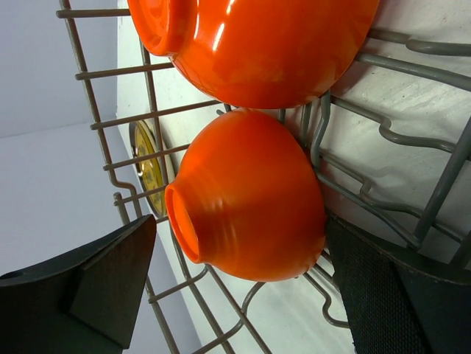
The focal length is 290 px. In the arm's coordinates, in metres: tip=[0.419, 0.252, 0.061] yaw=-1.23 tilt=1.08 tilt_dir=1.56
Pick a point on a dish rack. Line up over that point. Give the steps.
Dish rack: at (322, 160)
Where the gripper would land: (238, 216)
Error right in the image ~ 0.009 m
Error up in the image ~ 0.025 m
Image right, in the arm's axes = (cos(yaw), sin(yaw)) = (cos(-1.23), sin(-1.23)) = (0.334, -0.942)
Image up, in the arm's axes = (-sin(yaw), cos(yaw)) = (0.942, 0.334)
Move = error right * image right + error up * image up = 0.009 * (0.334, -0.942) + 0.025 * (0.942, 0.334) = (0.027, 0.000) m
Goal = tip + move = (0.419, 0.252) + (0.027, 0.000) = (0.446, 0.252) m
Length of the move = sqrt(0.027**2 + 0.000**2) = 0.027 m
Already lined up (within 0.02 m)? 0.027 >= 0.02, so no
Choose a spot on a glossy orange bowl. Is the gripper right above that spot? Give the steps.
Glossy orange bowl: at (244, 203)
Where the gripper would land: (238, 216)
Error right in the image ~ 0.009 m
Error up in the image ~ 0.015 m
Image right, in the arm's axes = (cos(yaw), sin(yaw)) = (cos(-1.23), sin(-1.23)) = (0.334, -0.942)
Image up, in the arm's axes = (-sin(yaw), cos(yaw)) = (0.942, 0.334)
Move = error right * image right + error up * image up = 0.009 * (0.334, -0.942) + 0.015 * (0.942, 0.334) = (0.017, -0.003) m
Goal = tip + move = (0.419, 0.252) + (0.017, -0.003) = (0.436, 0.249) m
Length of the move = sqrt(0.017**2 + (-0.003)**2) = 0.017 m
Lined up (within 0.02 m)? 0.017 < 0.02, so yes
